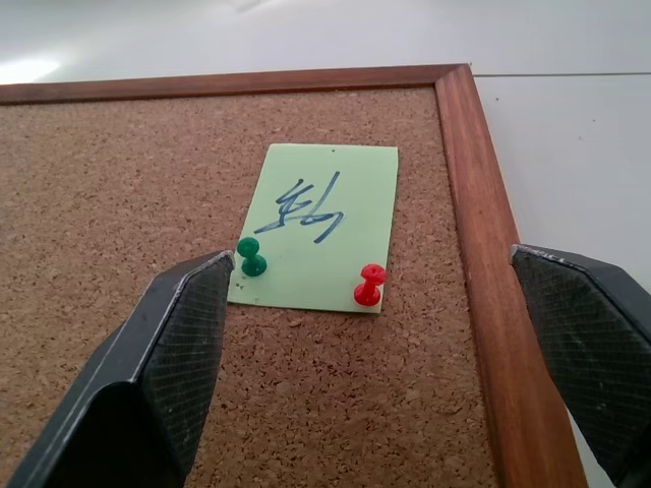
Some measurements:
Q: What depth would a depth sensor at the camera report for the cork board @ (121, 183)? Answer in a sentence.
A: The cork board @ (121, 183) lies at roughly 16.3 cm from the camera.
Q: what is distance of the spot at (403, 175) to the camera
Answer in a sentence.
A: From where the picture was taken, the spot at (403, 175) is about 15.2 cm away.
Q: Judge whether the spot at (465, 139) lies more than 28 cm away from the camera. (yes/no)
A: no
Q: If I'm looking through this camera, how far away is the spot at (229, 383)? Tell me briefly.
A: The depth of the spot at (229, 383) is 10.7 cm.
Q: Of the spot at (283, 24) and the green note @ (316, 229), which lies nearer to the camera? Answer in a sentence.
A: Depth-wise, of the spot at (283, 24) and the green note @ (316, 229), the nearer is the green note @ (316, 229).
